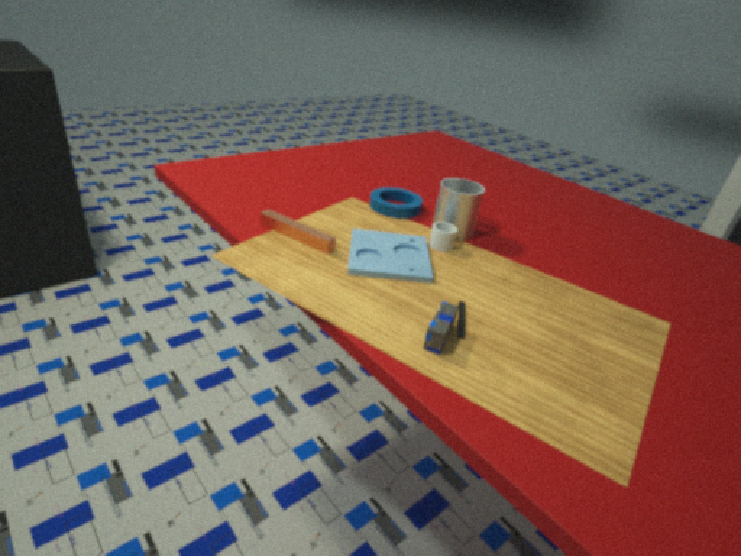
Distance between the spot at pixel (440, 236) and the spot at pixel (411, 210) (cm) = 14.1
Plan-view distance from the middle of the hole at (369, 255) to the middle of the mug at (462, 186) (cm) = 23.0
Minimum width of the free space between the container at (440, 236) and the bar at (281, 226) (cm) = 18.2
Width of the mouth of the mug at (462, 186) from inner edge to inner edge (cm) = 7.9
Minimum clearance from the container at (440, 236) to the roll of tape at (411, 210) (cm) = 10.1
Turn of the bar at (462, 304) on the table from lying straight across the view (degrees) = 80
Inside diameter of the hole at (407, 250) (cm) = 5.2
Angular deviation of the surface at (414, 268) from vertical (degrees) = 89
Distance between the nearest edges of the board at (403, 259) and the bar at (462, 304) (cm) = 6.1
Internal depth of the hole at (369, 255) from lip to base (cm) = 0.8
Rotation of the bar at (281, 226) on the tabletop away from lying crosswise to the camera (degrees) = 33
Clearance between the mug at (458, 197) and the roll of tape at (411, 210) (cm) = 4.6
